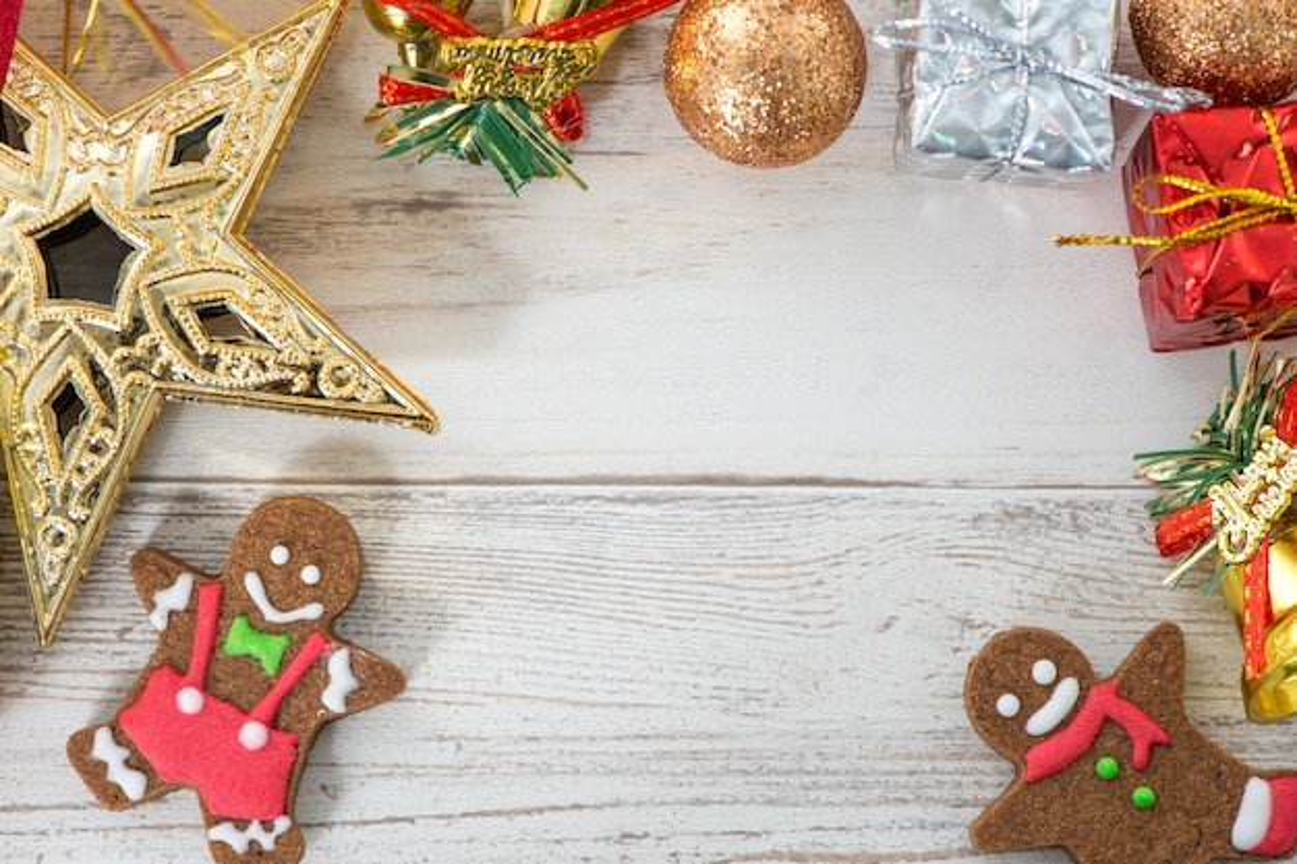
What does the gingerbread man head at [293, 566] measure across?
around 3.0 cm
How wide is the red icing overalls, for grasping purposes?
around 4.8 cm
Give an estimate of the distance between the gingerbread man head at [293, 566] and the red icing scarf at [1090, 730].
around 18.6 cm
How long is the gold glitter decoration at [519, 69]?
around 3.3 cm
